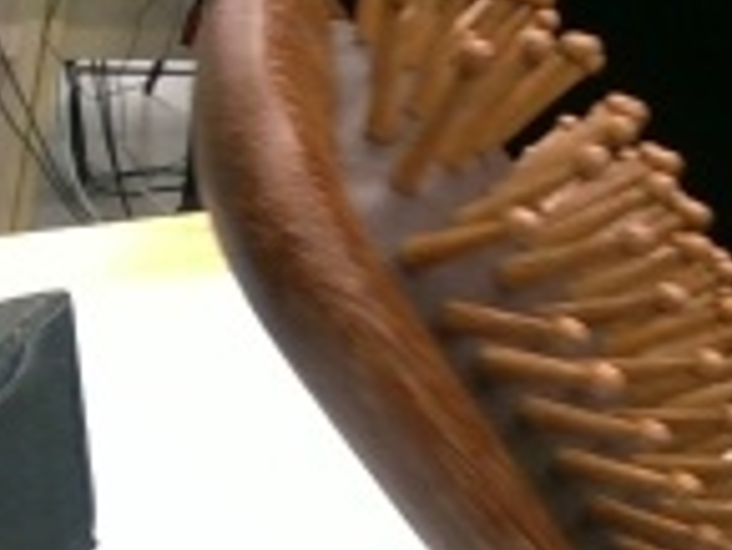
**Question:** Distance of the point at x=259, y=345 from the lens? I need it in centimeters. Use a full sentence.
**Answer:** The point at x=259, y=345 sits 51.4 centimeters from the camera.

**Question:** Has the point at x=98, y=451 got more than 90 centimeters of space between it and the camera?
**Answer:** no

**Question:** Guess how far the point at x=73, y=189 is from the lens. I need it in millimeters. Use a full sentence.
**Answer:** The point at x=73, y=189 sits 1871 millimeters from the camera.

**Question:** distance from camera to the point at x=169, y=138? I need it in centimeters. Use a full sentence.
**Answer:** Along the camera's viewing axis, the point at x=169, y=138 is 211.6 centimeters out.

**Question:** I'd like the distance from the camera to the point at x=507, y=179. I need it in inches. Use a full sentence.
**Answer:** In camera coordinates, the point at x=507, y=179 has a depth of 4.3 inches.

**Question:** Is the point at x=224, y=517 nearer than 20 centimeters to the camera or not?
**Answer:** no

